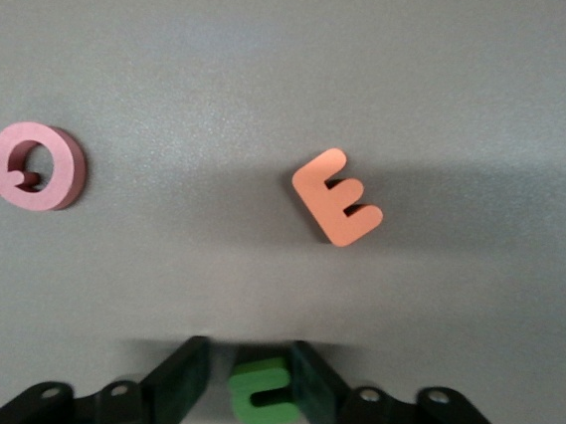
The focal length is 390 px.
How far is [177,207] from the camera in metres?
0.144

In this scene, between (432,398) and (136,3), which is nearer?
(432,398)

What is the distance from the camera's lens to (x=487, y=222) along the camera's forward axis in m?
0.141

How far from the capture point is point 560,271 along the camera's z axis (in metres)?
0.141

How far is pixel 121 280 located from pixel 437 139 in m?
0.129

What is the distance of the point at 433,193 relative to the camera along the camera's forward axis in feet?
0.461

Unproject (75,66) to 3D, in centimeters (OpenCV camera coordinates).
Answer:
(-7.6, -5.4, 14.0)

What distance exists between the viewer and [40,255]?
0.148 metres

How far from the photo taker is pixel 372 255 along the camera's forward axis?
0.144 m

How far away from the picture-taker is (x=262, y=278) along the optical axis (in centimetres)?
14.6

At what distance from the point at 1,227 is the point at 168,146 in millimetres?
75

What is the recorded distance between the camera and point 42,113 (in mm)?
142

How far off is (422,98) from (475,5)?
3.5cm

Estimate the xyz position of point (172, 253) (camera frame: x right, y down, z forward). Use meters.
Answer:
(-0.042, 0.016, 0.146)

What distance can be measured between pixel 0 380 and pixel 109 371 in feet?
0.155

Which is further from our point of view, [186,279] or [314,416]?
[186,279]

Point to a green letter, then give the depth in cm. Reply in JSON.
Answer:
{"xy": [266, 395], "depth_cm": 14.6}
